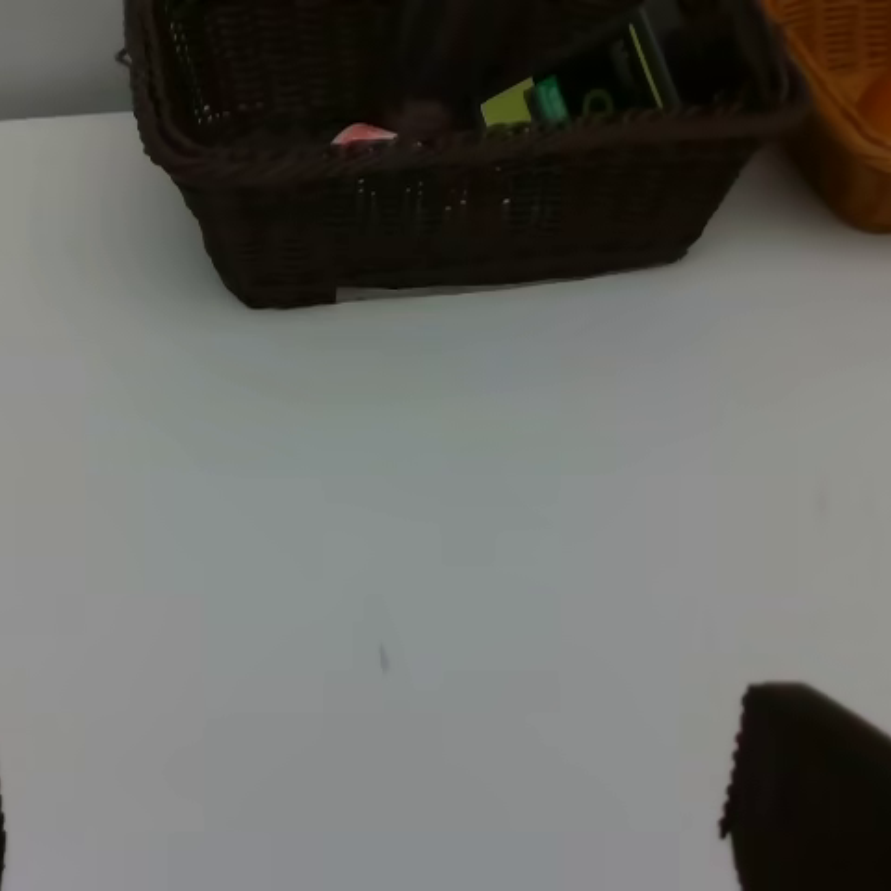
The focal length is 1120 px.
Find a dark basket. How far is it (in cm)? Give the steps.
Pixel: (472, 206)
Edges: (147, 154), (752, 154)
Size in the image = 752 - 147 = 605 px
Actual size ≈ 26.6 cm
Depth = focal length × actual size / size in the image = 1120 × 26.6 / 605 = 49.2 cm
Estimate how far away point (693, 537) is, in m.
0.458
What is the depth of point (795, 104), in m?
0.493
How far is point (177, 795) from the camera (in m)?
0.386
